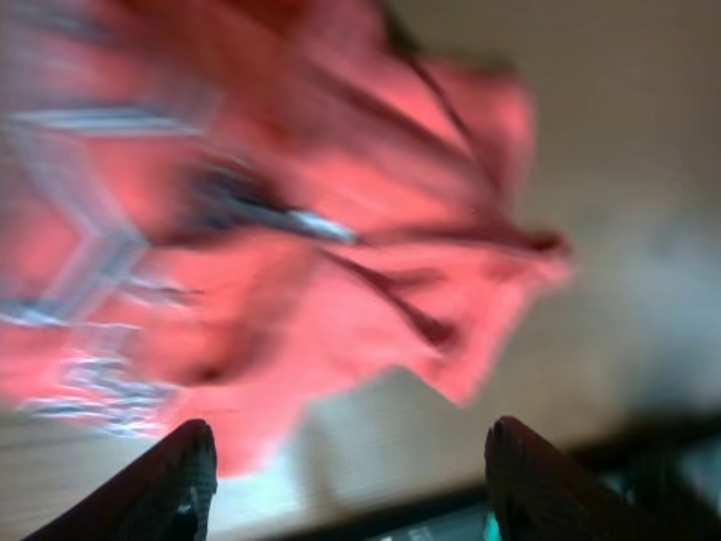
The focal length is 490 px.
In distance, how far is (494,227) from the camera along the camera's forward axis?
0.874ft

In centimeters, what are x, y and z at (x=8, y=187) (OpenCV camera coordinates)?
(-14.3, -3.4, 19.4)

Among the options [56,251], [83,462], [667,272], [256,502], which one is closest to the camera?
[56,251]

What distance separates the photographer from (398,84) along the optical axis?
0.220 m

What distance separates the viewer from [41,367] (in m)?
0.226

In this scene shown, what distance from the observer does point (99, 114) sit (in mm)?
192

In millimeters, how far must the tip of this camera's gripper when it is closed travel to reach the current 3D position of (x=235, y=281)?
149

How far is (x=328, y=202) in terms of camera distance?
228mm

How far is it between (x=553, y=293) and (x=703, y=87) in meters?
0.147

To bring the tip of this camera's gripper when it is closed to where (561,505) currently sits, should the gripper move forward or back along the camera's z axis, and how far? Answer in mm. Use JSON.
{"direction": "back", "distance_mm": 30}

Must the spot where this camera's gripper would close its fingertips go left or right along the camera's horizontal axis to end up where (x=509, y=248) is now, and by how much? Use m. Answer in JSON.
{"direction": "right", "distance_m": 0.085}

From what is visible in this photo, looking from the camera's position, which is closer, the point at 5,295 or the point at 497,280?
the point at 5,295

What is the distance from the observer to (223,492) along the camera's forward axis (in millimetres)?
296

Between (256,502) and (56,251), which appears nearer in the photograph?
(56,251)

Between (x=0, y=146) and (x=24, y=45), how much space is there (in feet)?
0.131

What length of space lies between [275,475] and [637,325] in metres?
0.274

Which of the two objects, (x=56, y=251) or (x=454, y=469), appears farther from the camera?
(x=454, y=469)

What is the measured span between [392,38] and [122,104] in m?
0.119

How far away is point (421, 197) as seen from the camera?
0.241 m

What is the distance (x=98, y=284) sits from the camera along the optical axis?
21.5 cm

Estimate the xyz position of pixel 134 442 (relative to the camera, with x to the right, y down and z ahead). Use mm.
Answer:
(-124, 94, 263)

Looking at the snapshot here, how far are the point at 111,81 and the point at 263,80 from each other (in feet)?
0.194

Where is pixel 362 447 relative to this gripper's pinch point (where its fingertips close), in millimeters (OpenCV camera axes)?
(4, 81, 222)

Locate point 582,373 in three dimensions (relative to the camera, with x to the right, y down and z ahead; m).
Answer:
(0.161, 0.075, 0.356)

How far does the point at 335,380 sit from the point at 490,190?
13.7cm

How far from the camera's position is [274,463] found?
300 mm

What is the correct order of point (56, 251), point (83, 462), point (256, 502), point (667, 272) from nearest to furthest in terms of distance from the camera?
1. point (56, 251)
2. point (83, 462)
3. point (256, 502)
4. point (667, 272)
